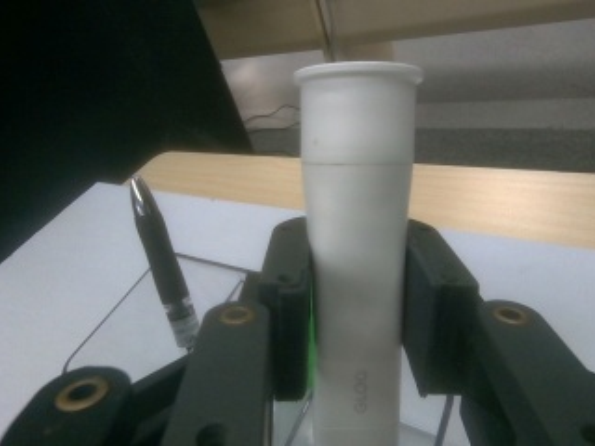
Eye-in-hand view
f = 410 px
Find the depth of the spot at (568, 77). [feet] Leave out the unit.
5.1
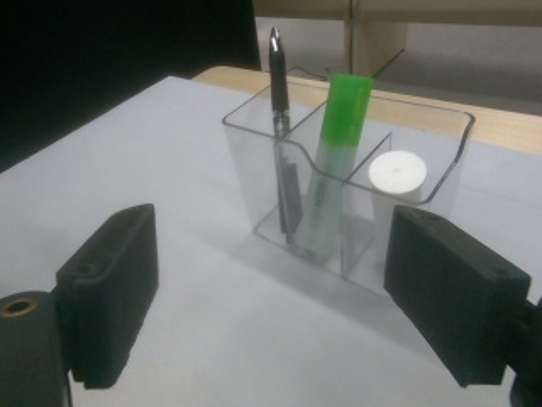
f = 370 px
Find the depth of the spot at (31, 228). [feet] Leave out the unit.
1.1
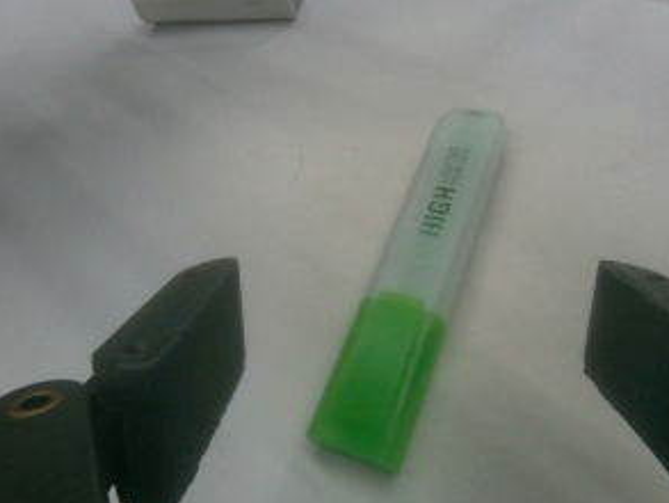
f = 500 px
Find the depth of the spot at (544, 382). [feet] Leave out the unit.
0.4
